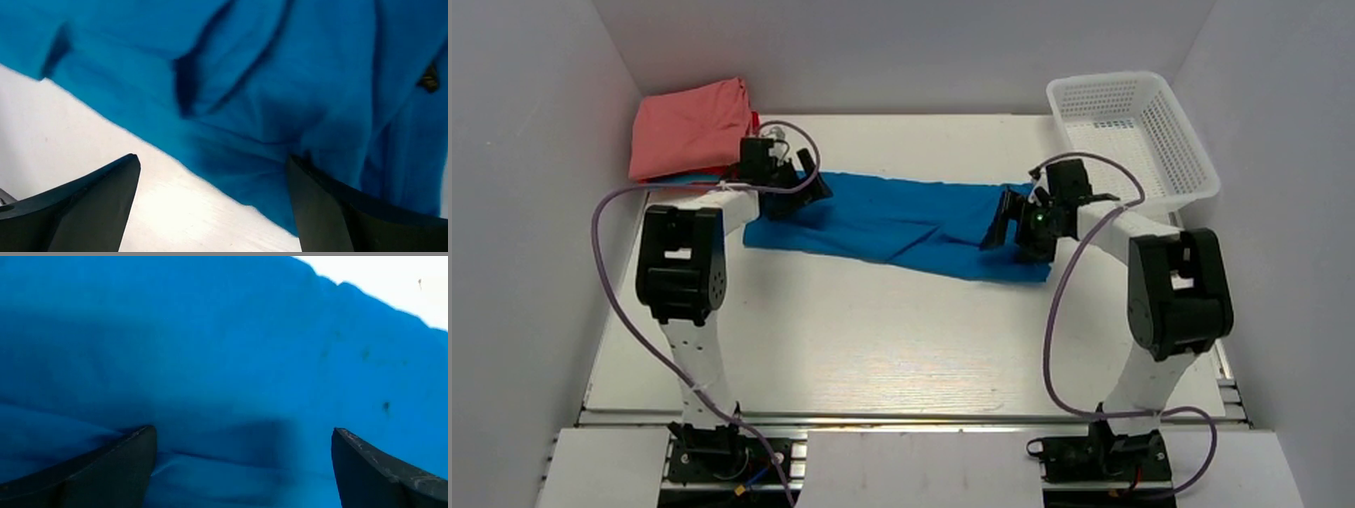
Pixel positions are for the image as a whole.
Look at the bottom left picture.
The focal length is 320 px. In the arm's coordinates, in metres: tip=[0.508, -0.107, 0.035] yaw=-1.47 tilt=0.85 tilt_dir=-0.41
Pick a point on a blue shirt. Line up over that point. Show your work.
Blue shirt: pixel (242, 348)
Going straight down, the gripper lands at: (227, 426)
Offset right in the picture ≈ 0.008 m
Offset up in the picture ≈ 0.039 m
Picture right, in the arm's axes = (cos(yaw), sin(yaw)) = (cos(-1.47), sin(-1.47)) = (0.101, -0.995)
Picture up, in the arm's axes = (-sin(yaw), cos(yaw)) = (0.995, 0.101)
Move = offset right × picture right + offset up × picture up = 0.008 × (0.101, -0.995) + 0.039 × (0.995, 0.101) = (0.040, -0.004) m
New position = tip + move = (0.508, -0.107) + (0.040, -0.004) = (0.548, -0.111) m
Length of the move = √(0.040² + (-0.004)²) = 0.040 m
Already lined up (within 0.02 m)? 0.040 ≥ 0.02, so no
